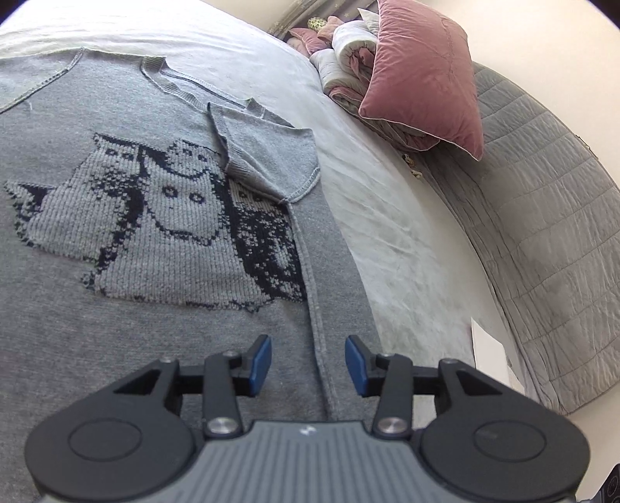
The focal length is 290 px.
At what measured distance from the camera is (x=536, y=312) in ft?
2.062

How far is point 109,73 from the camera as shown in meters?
0.200

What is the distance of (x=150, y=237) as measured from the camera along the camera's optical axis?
6.22 inches

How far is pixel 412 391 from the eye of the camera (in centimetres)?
7.6

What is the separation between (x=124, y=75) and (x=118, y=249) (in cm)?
23.9

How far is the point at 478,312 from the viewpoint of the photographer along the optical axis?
0.555 meters

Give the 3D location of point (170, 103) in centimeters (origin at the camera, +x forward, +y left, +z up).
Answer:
(24.1, 14.4, 17.8)

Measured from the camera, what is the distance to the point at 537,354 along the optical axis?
1.939 ft

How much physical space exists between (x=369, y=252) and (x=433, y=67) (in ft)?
2.303

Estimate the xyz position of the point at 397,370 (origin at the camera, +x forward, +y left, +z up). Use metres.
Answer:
(0.089, -0.030, -0.032)

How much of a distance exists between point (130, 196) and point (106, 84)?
165 mm

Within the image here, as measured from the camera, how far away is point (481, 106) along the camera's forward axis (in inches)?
36.54

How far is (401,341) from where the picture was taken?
0.935ft

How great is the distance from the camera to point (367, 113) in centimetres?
73.3

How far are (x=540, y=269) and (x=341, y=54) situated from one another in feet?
3.000

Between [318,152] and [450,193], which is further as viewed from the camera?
[450,193]

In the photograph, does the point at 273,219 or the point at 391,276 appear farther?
the point at 391,276

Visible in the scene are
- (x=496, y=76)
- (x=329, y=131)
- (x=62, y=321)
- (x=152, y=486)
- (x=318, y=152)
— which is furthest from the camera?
(x=496, y=76)

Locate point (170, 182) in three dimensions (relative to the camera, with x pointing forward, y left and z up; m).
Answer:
(0.191, 0.102, 0.068)

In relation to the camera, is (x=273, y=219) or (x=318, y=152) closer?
(x=273, y=219)

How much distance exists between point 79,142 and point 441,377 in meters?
0.255

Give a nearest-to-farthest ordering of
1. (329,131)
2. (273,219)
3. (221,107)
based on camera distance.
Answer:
1. (273,219)
2. (221,107)
3. (329,131)

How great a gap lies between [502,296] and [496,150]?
1.822 ft
